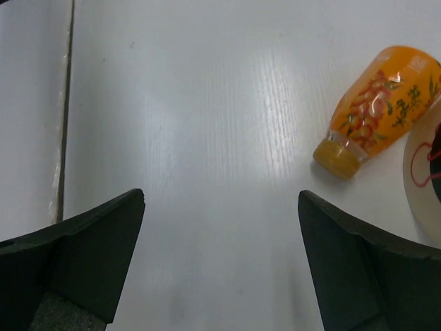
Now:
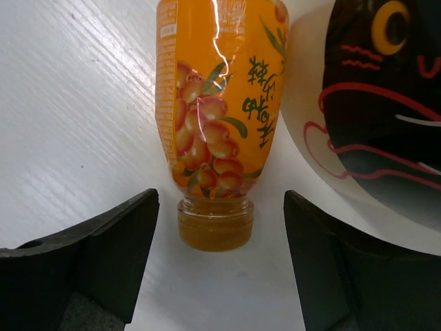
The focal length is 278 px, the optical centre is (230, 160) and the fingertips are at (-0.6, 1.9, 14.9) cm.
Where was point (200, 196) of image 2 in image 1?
[343, 135]
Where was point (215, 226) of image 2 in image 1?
[342, 152]
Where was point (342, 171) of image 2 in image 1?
[426, 177]
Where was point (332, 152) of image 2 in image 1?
[427, 161]
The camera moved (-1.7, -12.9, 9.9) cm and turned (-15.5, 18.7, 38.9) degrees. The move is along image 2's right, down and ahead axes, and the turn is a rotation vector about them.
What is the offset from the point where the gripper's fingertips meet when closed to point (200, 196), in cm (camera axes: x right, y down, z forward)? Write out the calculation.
Match in image 1: (343, 135)
Lens distortion: small
With the camera's turn undone = (343, 135) rotated by (15.5, -18.7, -38.9) degrees = (192, 25)
Shift in y = 25 − 196 = -171 px
Pixels from centre = 25 − 160 = -135 px
Depth = (focal length × move down − pixels from centre × move ahead) / shift = (278 × (-12.9) − (-135) × 9.9) / (-171) = (-3586.2 − (-1336.5)) / (-171) = -2249.7 / (-171) = 13.2 cm
Right of the camera = (x − centre x) × depth / focal length = (200 − 230) × 13.2 / 278 = -1.4 cm
Down from the camera = (y − centre y) × depth / focal length = (196 − 160) × 13.2 / 278 = 1.7 cm
From the fingertips = (right, down, depth) − fingertips = (-1.4, 1.7, 13.2) − (-0.6, 1.9, 14.9) = (-0.8, -0.2, -1.7) cm
Between the fingers? maybe
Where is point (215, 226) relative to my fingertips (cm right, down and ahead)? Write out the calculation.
Match in image 1: (342, 152)
Lens distortion: small
With the camera's turn undone = (342, 152) rotated by (15.5, -18.7, -38.9) degrees = (201, 41)
Shift in y = 41 − 226 = -185 px
Pixels from centre = 41 − 160 = -119 px
Depth = (focal length × move down − pixels from centre × move ahead) / shift = (278 × (-12.9) − (-119) × 9.9) / (-185) = (-3586.2 − (-1178.1)) / (-185) = -2408.1 / (-185) = 13.0 cm
Right of the camera = (x − centre x) × depth / focal length = (215 − 230) × 13.0 / 278 = -0.7 cm
Down from the camera = (y − centre y) × depth / focal length = (226 − 160) × 13.0 / 278 = 3.1 cm
From the fingertips = (right, down, depth) − fingertips = (-0.7, 3.1, 13.0) − (-0.6, 1.9, 14.9) = (-0.1, 1.2, -1.9) cm
Between the fingers? yes
